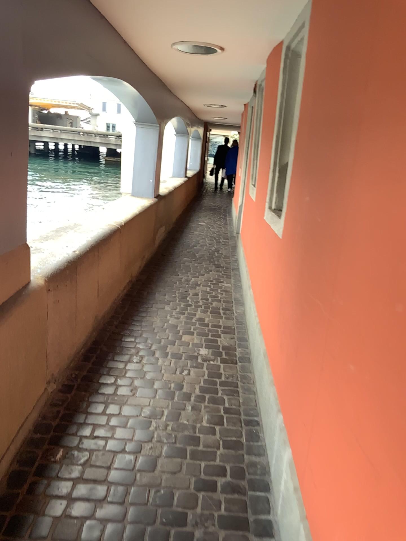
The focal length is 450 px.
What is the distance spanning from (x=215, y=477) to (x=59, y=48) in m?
2.07

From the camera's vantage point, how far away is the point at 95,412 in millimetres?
2283

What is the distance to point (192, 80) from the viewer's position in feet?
15.1

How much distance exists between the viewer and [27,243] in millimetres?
2666

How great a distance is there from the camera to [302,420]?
1457 millimetres

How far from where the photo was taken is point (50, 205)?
159 inches

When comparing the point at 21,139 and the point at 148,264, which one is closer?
the point at 21,139

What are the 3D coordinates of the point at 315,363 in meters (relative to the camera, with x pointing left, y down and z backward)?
(-0.35, 0.31, -1.40)

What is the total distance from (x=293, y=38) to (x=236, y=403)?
2106mm

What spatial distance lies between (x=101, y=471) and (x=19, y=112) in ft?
4.88

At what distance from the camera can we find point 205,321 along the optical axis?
11.6ft

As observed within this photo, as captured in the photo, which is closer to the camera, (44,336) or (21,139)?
(21,139)

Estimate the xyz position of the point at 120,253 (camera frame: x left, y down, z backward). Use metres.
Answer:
(0.71, -0.09, -3.90)

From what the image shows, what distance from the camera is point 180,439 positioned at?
2131 millimetres

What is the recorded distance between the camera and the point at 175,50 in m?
3.46

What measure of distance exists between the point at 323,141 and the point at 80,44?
1554mm

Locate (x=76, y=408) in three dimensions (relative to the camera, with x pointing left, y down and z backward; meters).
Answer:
(0.64, 0.73, -2.30)

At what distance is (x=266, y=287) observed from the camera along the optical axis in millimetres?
2520

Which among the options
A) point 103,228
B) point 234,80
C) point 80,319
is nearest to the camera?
point 80,319

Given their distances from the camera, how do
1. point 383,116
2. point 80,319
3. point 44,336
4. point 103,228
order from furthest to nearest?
point 103,228 > point 80,319 > point 44,336 > point 383,116

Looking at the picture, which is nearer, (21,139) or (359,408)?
(359,408)

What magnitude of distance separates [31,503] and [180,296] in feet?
8.13

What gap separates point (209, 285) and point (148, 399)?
6.81 ft
